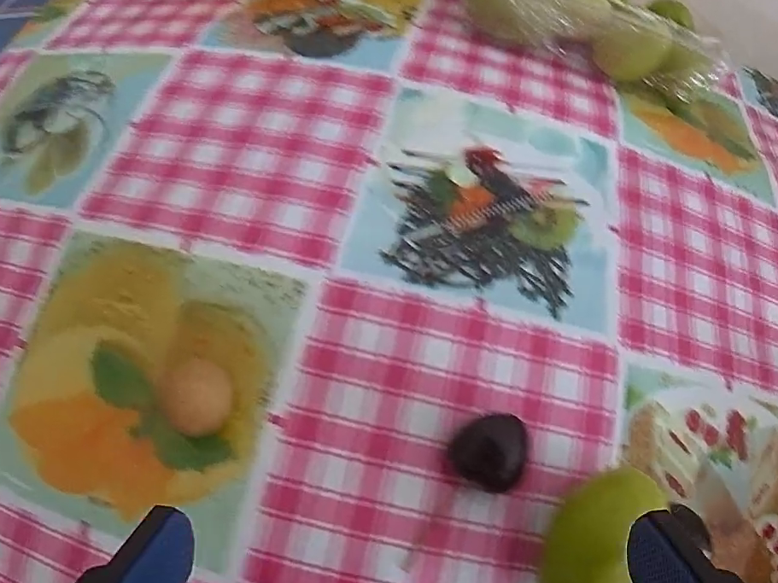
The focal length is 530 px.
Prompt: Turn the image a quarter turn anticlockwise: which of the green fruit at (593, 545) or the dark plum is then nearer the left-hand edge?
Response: The dark plum.

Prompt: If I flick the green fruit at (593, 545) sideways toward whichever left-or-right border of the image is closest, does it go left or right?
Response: Right.

